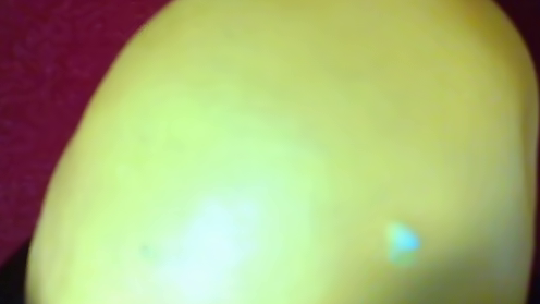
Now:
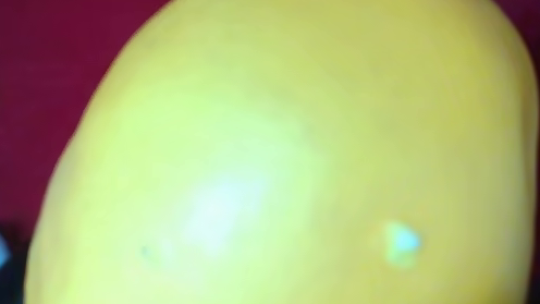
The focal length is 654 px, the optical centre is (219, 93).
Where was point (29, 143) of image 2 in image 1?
out of view
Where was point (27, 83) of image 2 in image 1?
out of view
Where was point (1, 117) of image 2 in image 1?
out of view
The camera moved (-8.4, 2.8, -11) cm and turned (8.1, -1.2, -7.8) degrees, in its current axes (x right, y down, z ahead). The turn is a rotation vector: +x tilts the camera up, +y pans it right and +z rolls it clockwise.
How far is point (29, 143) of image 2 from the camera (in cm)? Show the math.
Match in image 1: out of view, so can't triangulate
Depth by eye ≈ 26.7 cm
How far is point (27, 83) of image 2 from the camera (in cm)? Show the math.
Match in image 1: out of view, so can't triangulate
Depth by eye ≈ 26.1 cm
